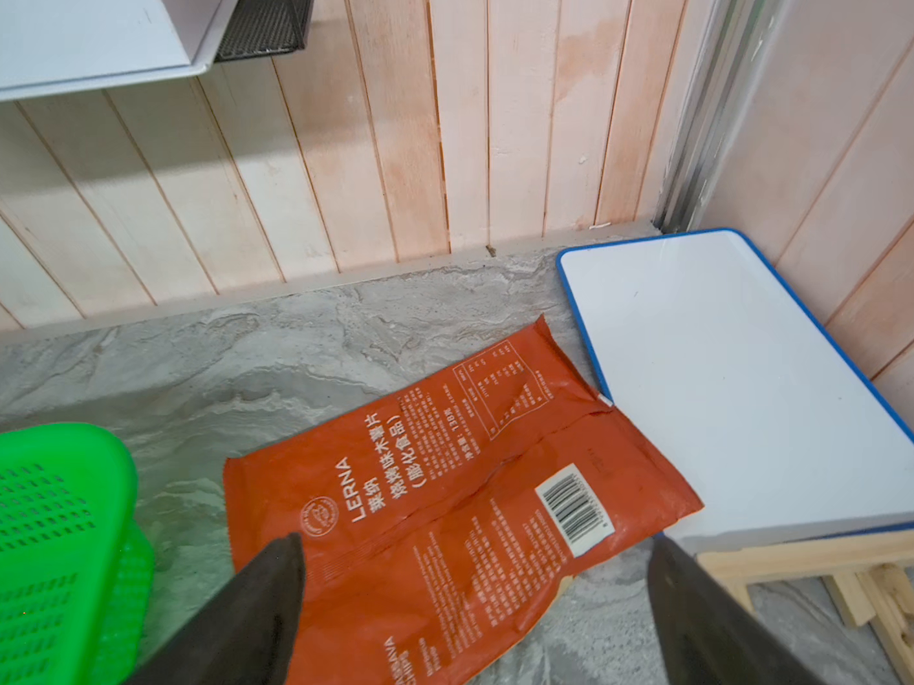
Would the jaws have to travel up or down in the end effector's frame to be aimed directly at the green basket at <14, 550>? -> Down.
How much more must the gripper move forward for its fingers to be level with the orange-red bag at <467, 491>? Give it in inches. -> 6.6 in.
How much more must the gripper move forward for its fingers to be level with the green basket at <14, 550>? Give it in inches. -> 4.9 in.
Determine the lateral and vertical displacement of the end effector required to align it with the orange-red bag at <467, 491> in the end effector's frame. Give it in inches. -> Left by 0.3 in, down by 6.5 in.
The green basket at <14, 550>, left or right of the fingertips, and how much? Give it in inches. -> Left by 12.0 in.
